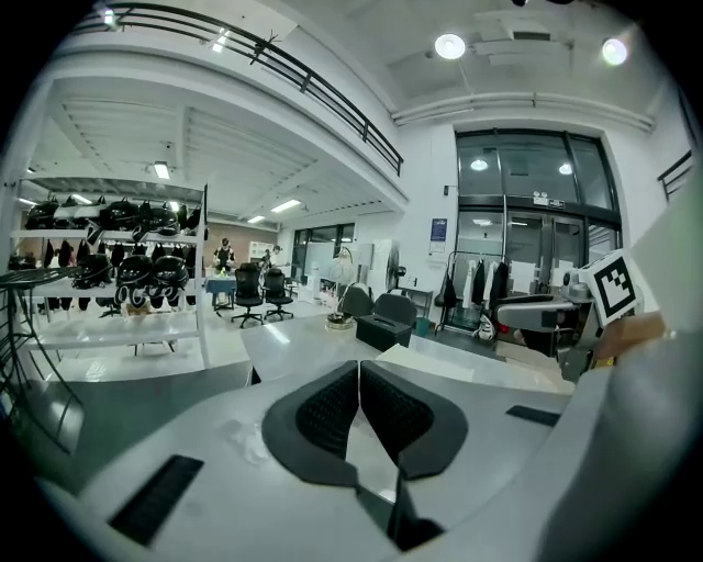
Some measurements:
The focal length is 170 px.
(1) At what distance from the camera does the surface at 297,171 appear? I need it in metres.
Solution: 2.48m
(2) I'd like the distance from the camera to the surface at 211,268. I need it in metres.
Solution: 4.22m
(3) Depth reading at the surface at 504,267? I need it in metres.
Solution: 2.05m
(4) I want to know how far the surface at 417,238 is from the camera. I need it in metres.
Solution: 3.13m
